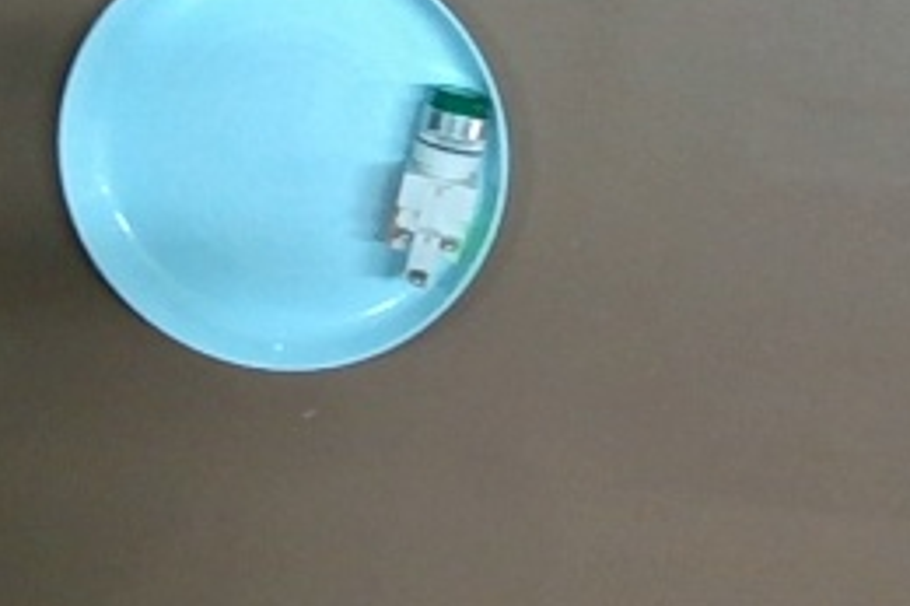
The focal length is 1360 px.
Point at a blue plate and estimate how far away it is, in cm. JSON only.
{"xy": [229, 131], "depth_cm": 57.3}
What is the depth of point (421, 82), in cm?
57.0
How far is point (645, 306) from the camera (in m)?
0.593
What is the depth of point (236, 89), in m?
0.570
